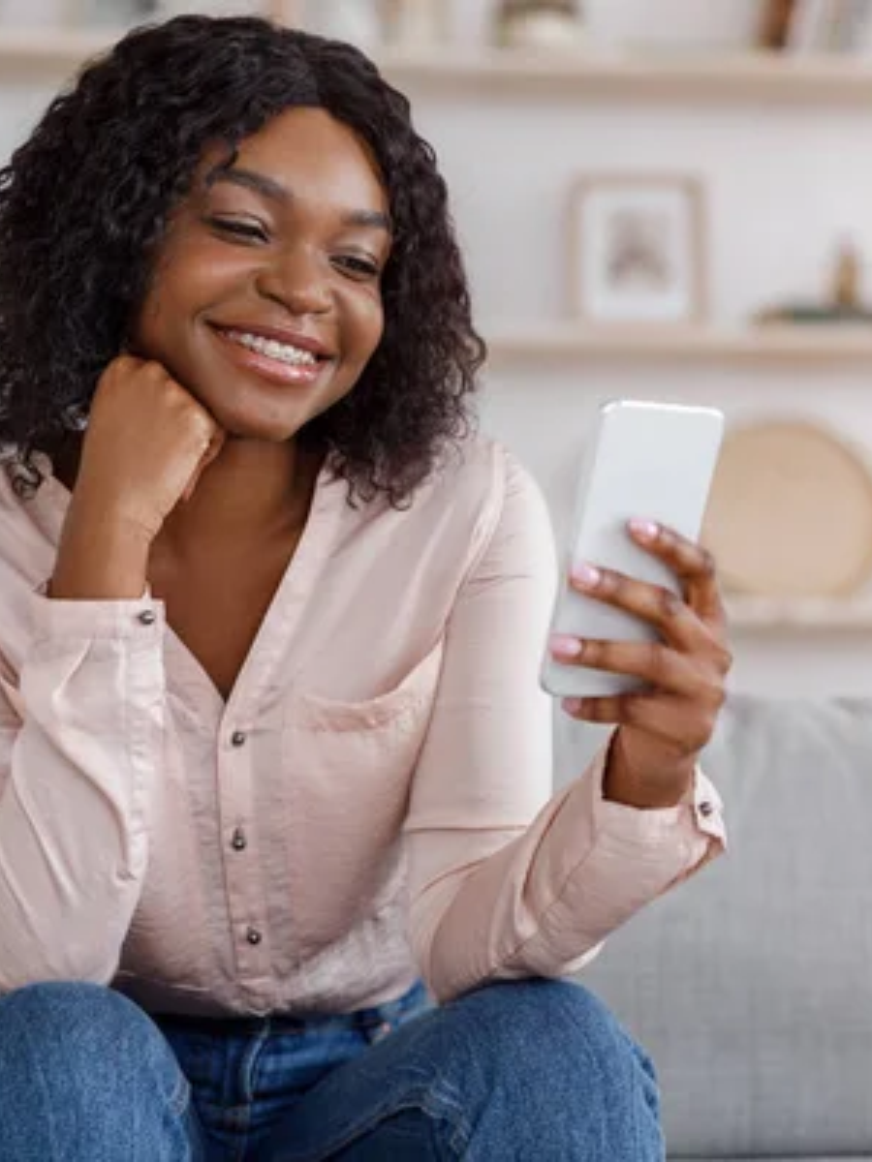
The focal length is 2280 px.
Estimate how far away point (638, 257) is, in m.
3.875
